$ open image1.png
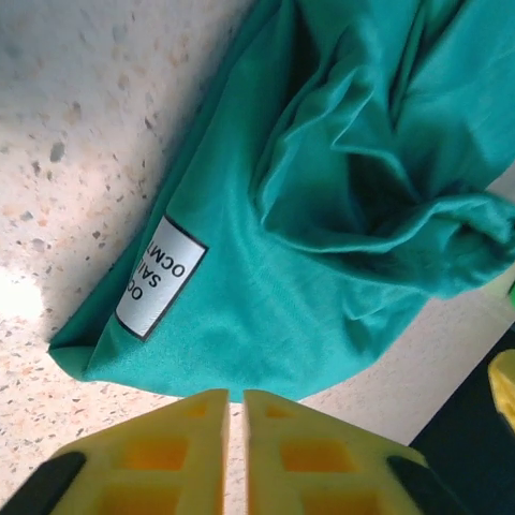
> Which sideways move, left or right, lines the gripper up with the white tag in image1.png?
left
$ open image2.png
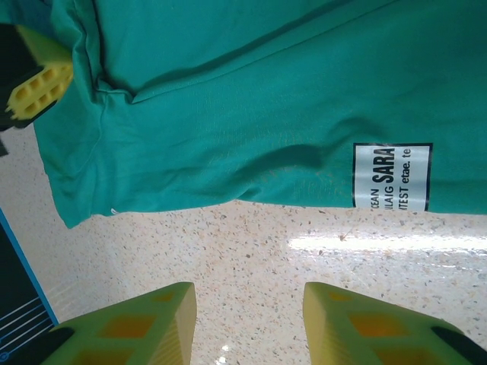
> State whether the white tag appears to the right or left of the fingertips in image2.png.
right
